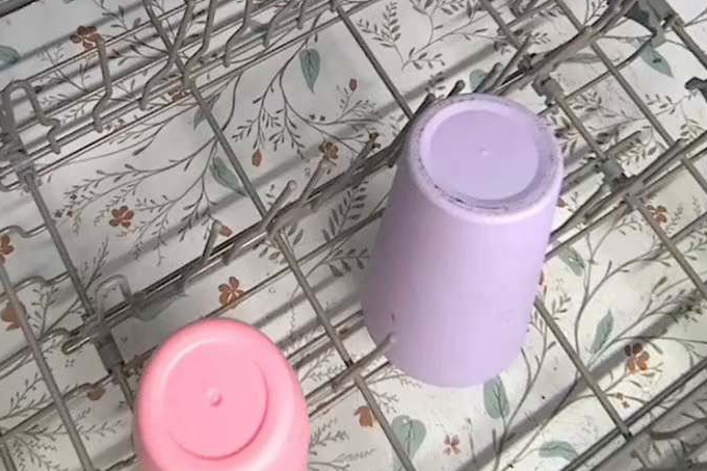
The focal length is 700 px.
Query: Is the lilac cup @ (463,235) small enough across to fit between gripper fingers set to 10cm?
A) Yes B) No
Result: A
Query: Hey, the place where the lilac cup @ (463,235) is: how would the pink cup @ (220,417) have to move to get there, in the camera's left/right, up/down and forward/back?
A) 9.3cm to the right, 6.0cm down and 1.5cm forward B) 9.3cm to the right, 6.0cm up and 1.5cm forward C) 9.3cm to the left, 6.0cm up and 1.5cm forward D) 9.3cm to the left, 6.0cm down and 1.5cm forward
Result: B
